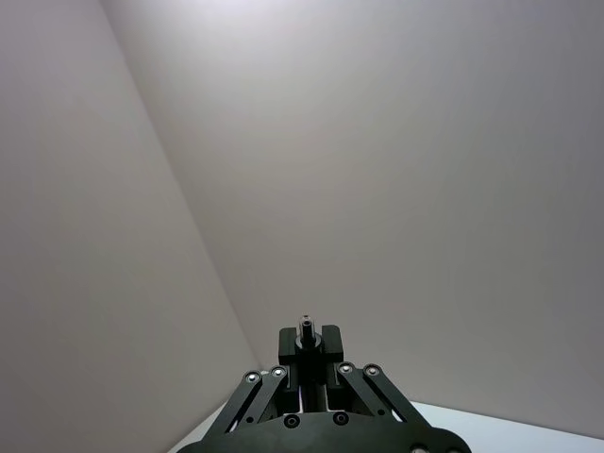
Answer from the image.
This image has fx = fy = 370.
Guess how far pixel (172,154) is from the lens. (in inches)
36.2 in
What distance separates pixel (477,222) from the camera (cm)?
50.6 cm
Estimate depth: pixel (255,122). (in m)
0.701 m
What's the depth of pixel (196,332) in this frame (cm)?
92.8 cm
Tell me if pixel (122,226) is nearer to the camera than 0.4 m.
No
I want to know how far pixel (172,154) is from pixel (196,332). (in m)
0.449 m
